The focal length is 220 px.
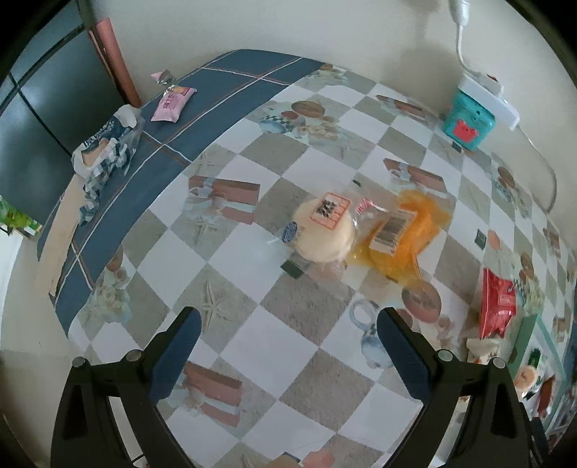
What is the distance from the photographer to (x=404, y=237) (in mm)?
165

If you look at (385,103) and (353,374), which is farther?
(385,103)

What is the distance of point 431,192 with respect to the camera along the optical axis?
23.0 centimetres

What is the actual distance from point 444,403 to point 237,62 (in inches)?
23.48

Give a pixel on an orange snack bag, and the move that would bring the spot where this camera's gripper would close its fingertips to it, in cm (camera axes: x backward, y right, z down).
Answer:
(404, 234), offset (-3.5, 9.7, -4.6)

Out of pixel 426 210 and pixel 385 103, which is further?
pixel 385 103

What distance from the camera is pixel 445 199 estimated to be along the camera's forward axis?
0.23m

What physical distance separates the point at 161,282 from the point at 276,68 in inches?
17.29

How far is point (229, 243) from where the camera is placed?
0.701 ft

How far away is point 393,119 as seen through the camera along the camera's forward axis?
0.28 metres

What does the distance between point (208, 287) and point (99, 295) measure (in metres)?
0.16

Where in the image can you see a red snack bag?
(498, 306)

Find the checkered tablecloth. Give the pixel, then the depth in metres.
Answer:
(252, 346), 0.180 metres

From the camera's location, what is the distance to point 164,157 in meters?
0.26

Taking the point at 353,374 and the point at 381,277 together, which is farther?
the point at 381,277

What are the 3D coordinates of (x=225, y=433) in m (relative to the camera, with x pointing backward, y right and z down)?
(-0.148, -0.059, 0.175)

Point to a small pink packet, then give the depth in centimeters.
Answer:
(173, 104), 27.1 centimeters

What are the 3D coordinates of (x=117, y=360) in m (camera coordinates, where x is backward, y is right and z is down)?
(-0.169, -0.192, 0.127)

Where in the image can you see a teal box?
(469, 126)

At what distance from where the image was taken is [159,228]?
222 millimetres

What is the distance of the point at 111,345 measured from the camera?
17.5 cm

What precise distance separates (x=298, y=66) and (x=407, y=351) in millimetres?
494
